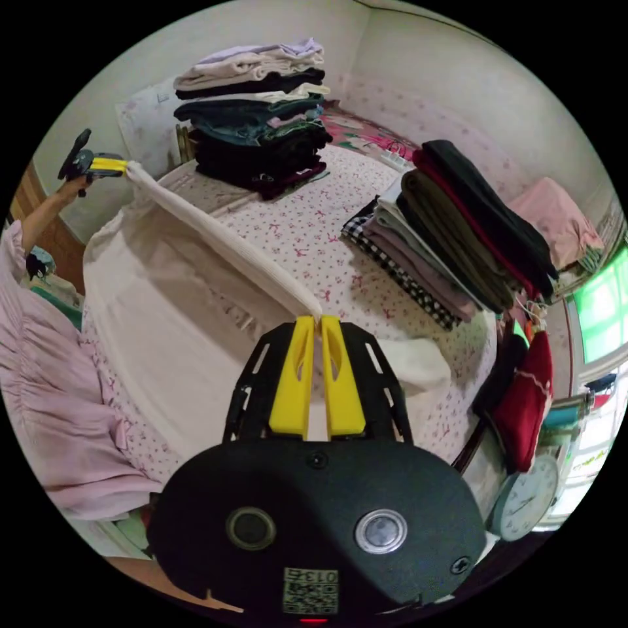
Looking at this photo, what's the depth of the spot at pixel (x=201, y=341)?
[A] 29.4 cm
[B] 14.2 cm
A
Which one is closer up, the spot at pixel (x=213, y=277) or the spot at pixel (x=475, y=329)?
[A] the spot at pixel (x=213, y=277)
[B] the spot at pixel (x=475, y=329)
A
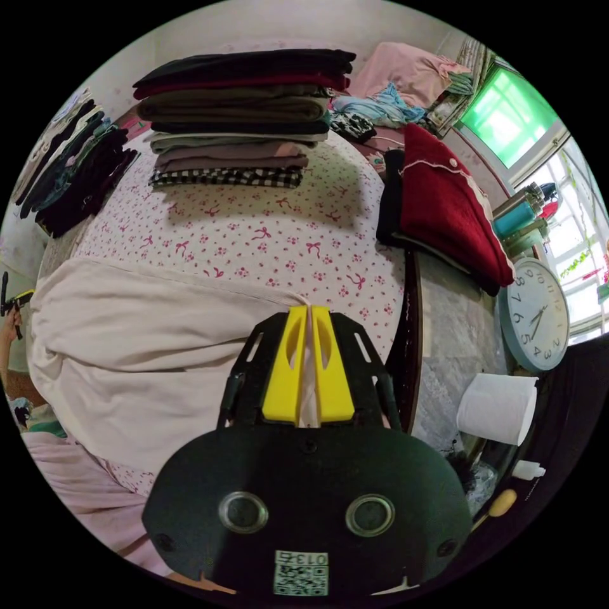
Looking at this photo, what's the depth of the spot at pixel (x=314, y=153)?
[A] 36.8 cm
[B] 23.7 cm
A
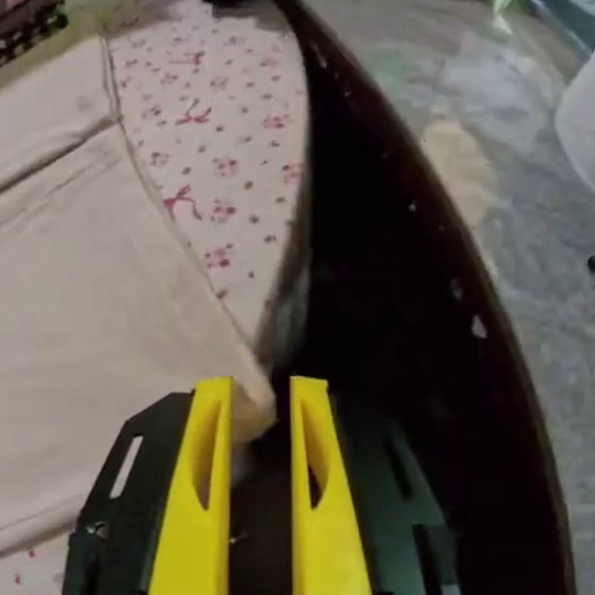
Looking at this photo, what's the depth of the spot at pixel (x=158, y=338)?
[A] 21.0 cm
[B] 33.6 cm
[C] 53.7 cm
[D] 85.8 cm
A
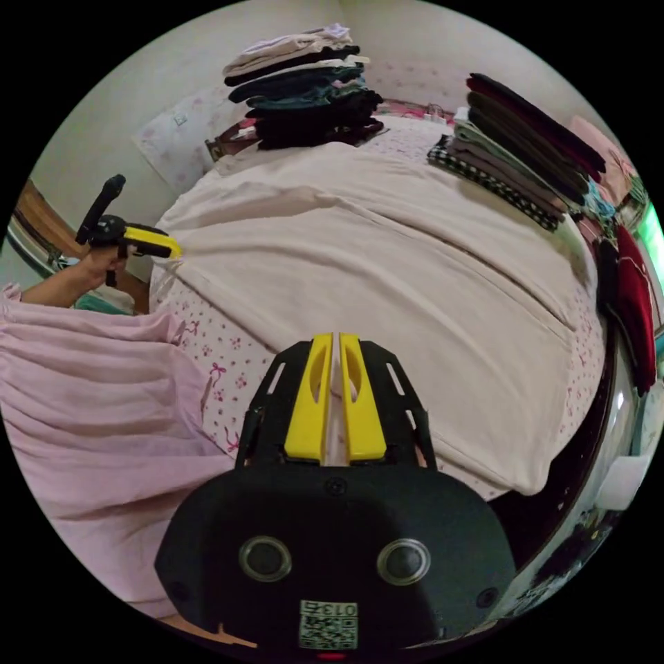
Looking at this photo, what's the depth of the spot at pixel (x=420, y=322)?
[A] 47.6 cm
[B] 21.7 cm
B
